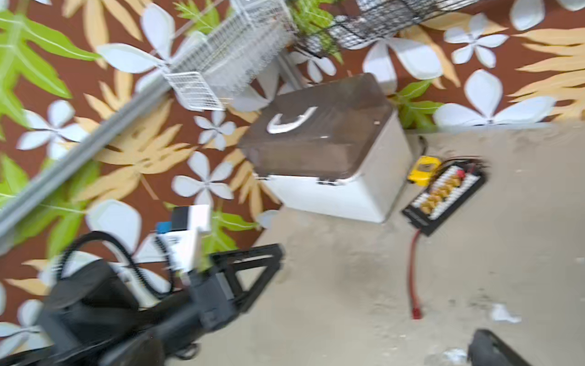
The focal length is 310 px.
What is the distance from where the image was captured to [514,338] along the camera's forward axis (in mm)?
349

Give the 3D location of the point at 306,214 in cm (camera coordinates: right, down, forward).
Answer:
(3.7, 7.1, 75.6)

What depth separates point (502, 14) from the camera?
1.502 ft

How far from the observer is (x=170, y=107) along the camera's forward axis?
714mm

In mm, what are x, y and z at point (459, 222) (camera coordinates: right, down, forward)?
(272, 59, 489)

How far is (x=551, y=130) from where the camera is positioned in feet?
1.611

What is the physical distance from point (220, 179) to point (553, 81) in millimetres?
708

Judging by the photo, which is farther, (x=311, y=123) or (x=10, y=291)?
(x=10, y=291)

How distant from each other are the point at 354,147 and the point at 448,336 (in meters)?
0.285

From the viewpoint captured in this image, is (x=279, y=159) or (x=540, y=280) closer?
(x=540, y=280)

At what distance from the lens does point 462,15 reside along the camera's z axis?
0.497m

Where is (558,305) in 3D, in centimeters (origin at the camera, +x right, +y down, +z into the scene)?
(30.7, 13.2, 34.1)

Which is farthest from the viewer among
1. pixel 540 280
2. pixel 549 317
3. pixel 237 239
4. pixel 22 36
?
pixel 237 239

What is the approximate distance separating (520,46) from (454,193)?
9.75 inches

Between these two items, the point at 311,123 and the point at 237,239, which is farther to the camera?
the point at 237,239

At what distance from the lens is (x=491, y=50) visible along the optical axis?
0.508 m

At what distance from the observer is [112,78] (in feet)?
2.111

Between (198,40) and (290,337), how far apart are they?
636 millimetres

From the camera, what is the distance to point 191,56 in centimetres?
70.4

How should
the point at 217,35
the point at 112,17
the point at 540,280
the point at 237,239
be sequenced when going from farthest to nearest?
the point at 237,239
the point at 217,35
the point at 112,17
the point at 540,280

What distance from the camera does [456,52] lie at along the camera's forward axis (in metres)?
0.549

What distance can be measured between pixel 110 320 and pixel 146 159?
444mm

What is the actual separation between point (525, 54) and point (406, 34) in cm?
20.8
